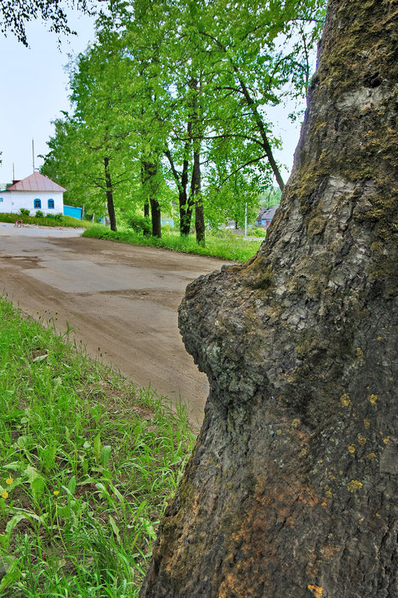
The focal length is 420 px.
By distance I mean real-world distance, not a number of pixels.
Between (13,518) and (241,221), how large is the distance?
14446mm

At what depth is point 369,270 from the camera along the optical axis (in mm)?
1016

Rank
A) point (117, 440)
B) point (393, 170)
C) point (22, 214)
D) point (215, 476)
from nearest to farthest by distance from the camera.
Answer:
point (393, 170)
point (215, 476)
point (117, 440)
point (22, 214)

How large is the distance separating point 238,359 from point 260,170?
44.7 ft

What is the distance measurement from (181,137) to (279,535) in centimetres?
1483

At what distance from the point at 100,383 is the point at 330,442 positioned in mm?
3323

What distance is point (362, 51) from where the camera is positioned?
1.06m

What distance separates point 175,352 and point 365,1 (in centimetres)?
447

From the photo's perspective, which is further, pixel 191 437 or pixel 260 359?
pixel 191 437

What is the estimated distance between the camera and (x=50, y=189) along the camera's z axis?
177ft

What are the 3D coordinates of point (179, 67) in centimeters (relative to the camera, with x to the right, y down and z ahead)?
(-66, -780, 1434)

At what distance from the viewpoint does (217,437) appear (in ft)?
4.19

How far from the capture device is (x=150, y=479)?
2.68 m

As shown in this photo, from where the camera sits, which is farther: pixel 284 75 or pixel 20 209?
pixel 20 209

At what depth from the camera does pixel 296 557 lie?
1057mm

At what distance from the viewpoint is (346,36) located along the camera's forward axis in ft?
3.64

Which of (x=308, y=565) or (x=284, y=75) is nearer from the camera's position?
(x=308, y=565)

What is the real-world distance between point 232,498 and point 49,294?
7606mm

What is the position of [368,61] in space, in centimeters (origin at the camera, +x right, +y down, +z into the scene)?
(42, -59, 105)

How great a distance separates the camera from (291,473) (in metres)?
1.07

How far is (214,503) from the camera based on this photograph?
3.94 feet

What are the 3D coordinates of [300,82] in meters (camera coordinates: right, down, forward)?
(2.92, -6.18, 12.12)

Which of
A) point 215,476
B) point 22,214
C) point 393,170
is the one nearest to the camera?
point 393,170
